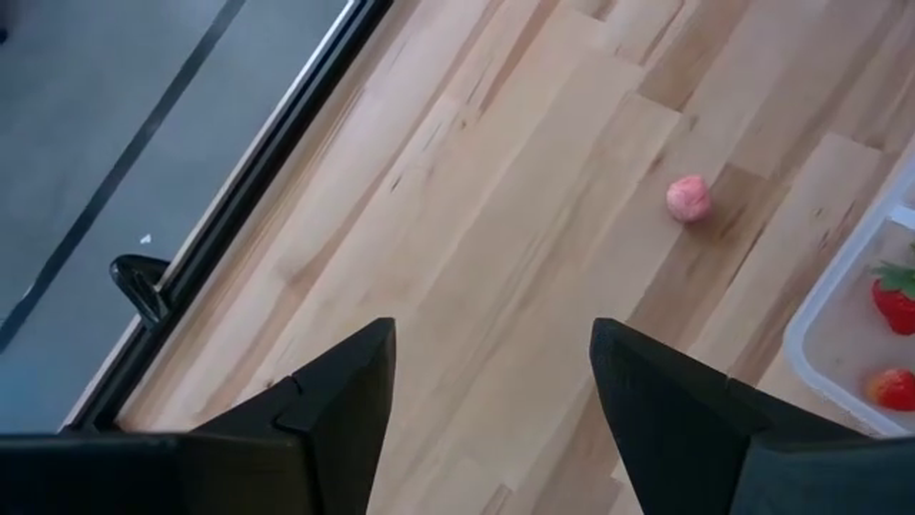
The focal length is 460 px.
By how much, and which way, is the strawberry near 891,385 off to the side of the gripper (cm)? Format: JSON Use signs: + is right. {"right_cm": 24.3}
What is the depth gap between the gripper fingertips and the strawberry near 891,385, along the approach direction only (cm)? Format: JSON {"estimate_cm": 13.4}
